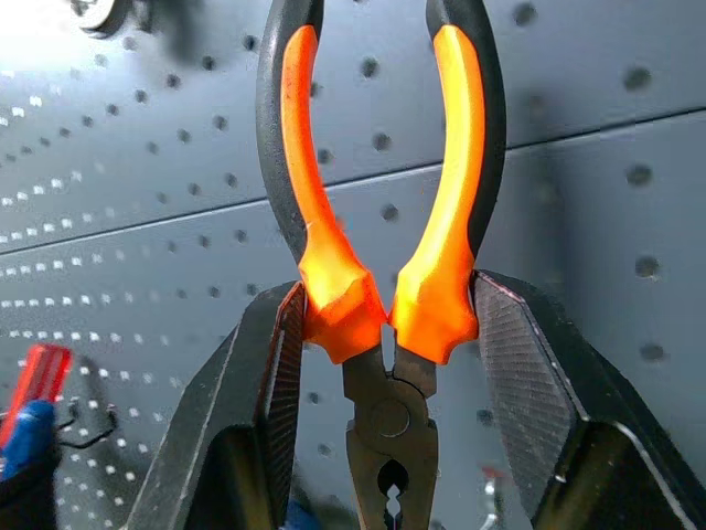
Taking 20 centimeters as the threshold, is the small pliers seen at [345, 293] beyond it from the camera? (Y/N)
N
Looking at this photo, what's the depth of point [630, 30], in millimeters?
Its depth is about 118 millimeters.
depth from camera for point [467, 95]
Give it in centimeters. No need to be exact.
I'd estimate 9 centimeters.
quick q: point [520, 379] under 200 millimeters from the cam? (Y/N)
Y
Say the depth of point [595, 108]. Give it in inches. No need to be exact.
It's roughly 5 inches from the lens.
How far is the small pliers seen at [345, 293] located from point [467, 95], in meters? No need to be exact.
Straight line: 0.05 meters.
